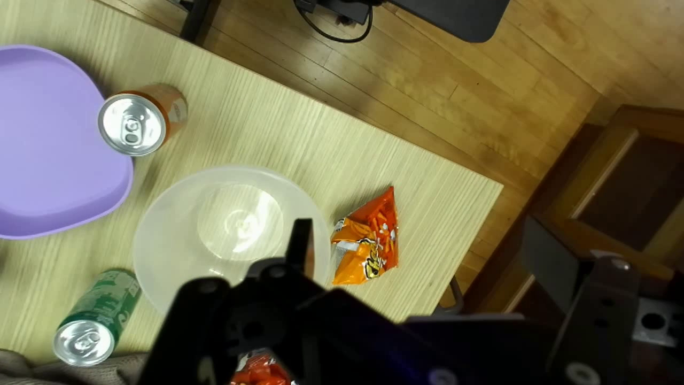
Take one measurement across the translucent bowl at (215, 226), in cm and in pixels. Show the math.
Real size ≈ 19.2 cm
Edge pixels: (133, 251), (322, 216)
Size in pixels = sqrt((322 - 133)^2 + (251 - 216)^2) = 192 px
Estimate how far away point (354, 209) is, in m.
0.517
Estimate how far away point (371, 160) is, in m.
0.499
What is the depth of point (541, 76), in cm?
129.2
